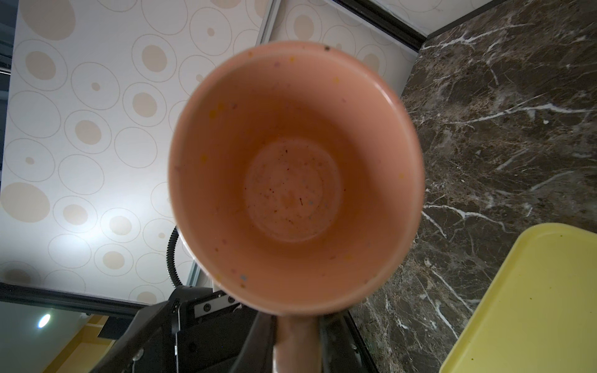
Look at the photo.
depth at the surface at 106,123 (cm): 54.6
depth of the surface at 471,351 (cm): 28.6
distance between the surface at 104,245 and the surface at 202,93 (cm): 78.8
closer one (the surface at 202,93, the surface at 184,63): surface at 202,93
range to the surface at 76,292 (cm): 63.0
